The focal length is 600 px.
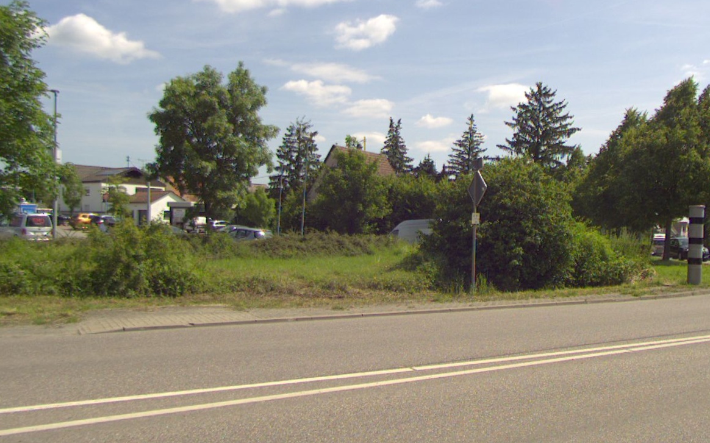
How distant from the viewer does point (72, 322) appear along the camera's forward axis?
30.1 ft

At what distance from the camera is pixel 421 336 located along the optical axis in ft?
27.3

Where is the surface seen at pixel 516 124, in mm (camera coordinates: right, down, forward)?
(17622, -10174, 64900)

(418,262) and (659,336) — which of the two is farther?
(418,262)

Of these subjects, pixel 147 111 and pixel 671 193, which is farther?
pixel 671 193

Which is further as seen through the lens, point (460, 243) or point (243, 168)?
point (243, 168)

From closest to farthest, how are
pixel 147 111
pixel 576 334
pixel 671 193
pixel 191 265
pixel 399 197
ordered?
pixel 576 334
pixel 191 265
pixel 147 111
pixel 671 193
pixel 399 197

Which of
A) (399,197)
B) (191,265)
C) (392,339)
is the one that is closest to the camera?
(392,339)

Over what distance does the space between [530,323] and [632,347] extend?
217 cm

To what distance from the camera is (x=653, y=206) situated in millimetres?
33857

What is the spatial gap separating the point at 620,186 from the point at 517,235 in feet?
51.0

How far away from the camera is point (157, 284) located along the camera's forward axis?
14.8 metres

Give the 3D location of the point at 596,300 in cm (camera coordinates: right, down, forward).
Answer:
(542, 171, 1323)

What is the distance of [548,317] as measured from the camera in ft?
34.1

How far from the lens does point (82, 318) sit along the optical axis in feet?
30.8

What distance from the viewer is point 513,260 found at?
19753 mm

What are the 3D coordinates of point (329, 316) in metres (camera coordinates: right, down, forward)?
(-0.44, 1.56, 10.21)

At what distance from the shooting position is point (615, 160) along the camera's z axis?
3479cm

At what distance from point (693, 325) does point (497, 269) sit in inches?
399

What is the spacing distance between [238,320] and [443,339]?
3.27 m

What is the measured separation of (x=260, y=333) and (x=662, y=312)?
26.1 ft

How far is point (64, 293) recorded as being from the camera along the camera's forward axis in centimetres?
1363

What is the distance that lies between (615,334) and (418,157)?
64999mm
